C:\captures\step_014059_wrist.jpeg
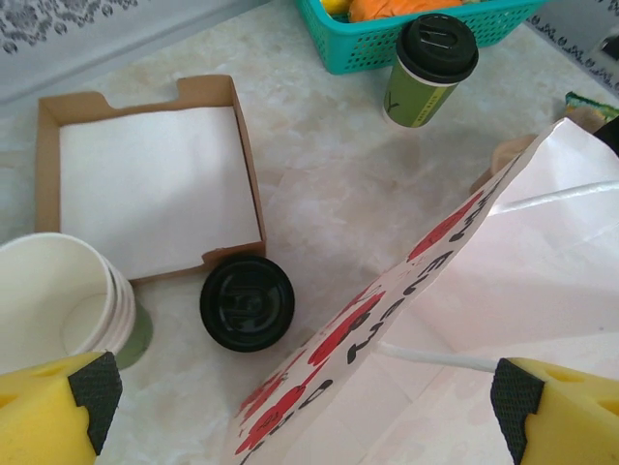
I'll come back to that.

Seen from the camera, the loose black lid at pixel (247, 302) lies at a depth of 37.0 cm.
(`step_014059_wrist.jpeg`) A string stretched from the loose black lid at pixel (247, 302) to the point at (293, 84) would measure 30.4 cm.
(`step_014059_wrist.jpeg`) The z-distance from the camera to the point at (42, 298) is 28.4 cm.
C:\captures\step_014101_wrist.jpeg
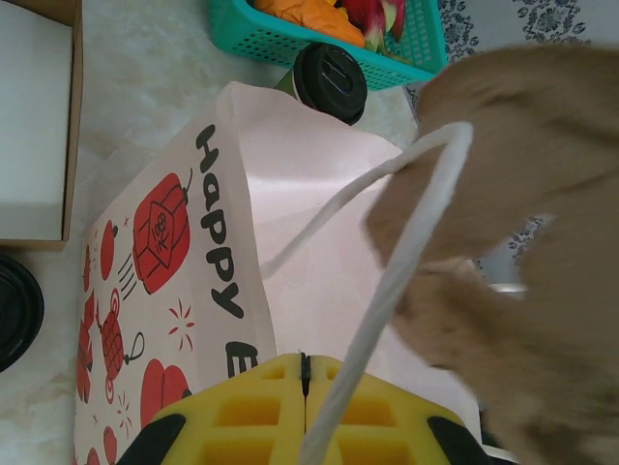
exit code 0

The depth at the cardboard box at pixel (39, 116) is 31.0 cm.
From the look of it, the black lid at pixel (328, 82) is 36.4 cm from the camera.
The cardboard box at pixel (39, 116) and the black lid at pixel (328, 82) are 25.3 cm apart.
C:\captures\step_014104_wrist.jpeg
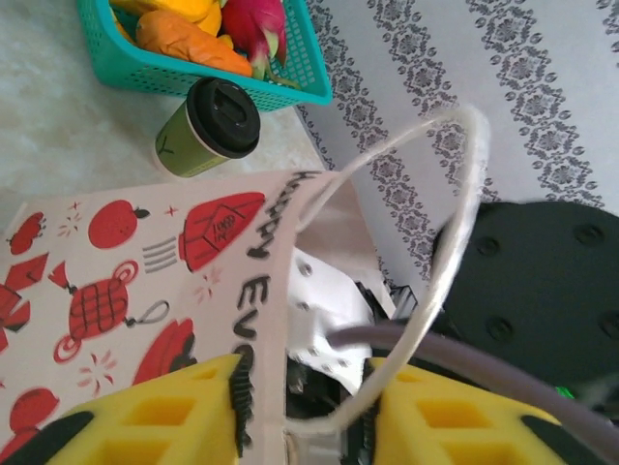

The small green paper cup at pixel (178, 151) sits 41.1 cm from the camera.
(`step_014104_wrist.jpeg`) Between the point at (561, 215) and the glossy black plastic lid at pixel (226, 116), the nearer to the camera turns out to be the point at (561, 215).
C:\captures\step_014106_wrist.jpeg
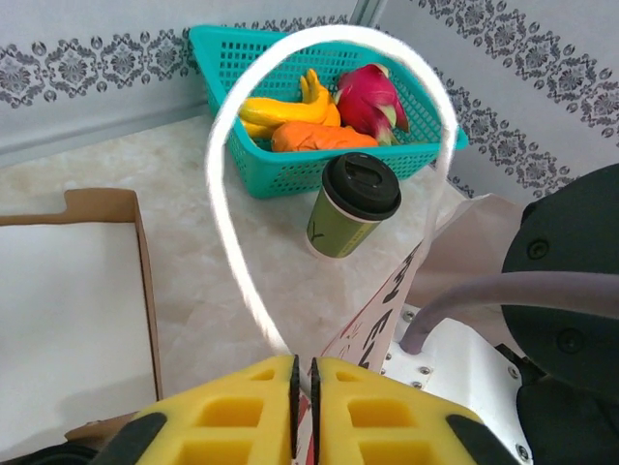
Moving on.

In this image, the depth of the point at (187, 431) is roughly 6.0 cm.
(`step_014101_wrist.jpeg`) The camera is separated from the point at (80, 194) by 33.0 cm.
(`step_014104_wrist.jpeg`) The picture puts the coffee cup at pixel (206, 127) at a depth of 37.2 cm.
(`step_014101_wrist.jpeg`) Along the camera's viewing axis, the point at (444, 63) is 53.6 cm out.
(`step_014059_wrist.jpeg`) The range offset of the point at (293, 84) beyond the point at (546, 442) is 43.3 cm.
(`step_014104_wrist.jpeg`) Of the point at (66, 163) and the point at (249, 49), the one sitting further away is the point at (249, 49).
